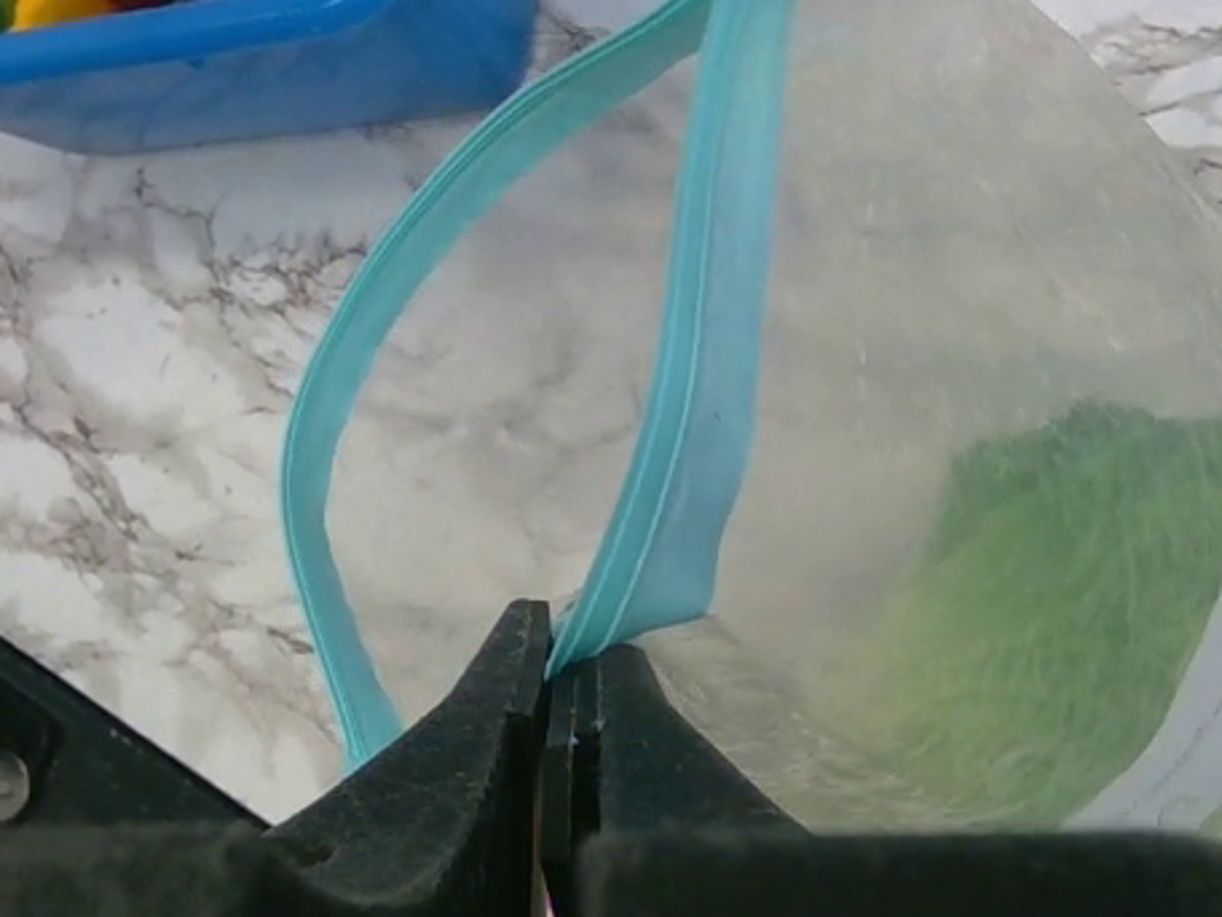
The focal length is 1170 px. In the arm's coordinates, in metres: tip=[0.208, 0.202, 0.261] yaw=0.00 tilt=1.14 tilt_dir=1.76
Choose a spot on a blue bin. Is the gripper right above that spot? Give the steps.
Blue bin: pixel (400, 1)
Going straight down, the gripper lands at: (890, 693)
Error right in the picture: about -0.124 m
Error up in the picture: about 0.218 m
Picture right, in the arm's axes = (cos(yaw), sin(yaw)) = (cos(0.00), sin(0.00)) = (1.000, 0.000)
Picture up, in the arm's axes = (-sin(yaw), cos(yaw)) = (0.000, 1.000)
Move = error right * picture right + error up * picture up = -0.124 * (1.000, 0.000) + 0.218 * (0.000, 1.000) = (-0.124, 0.218) m
Target = tip + move = (0.208, 0.202) + (-0.124, 0.218) = (0.084, 0.420) m
Distance to move = sqrt((-0.124)^2 + 0.218^2) = 0.251 m
Lined up (within 0.02 m)? 0.251 >= 0.02, so no
